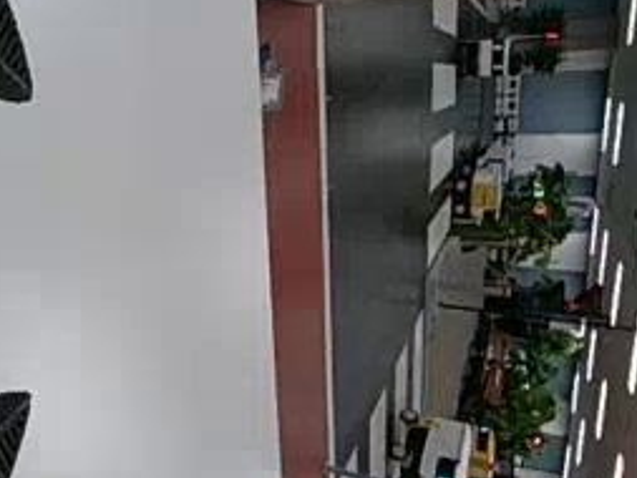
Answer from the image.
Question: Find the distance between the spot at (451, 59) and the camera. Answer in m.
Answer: 7.46 m

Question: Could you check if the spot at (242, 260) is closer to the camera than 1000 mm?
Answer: yep

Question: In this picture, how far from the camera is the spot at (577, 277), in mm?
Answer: 11781 mm

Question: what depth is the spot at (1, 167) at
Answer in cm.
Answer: 28 cm

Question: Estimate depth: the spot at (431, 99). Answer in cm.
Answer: 627 cm

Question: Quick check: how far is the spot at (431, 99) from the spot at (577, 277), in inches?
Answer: 284 in

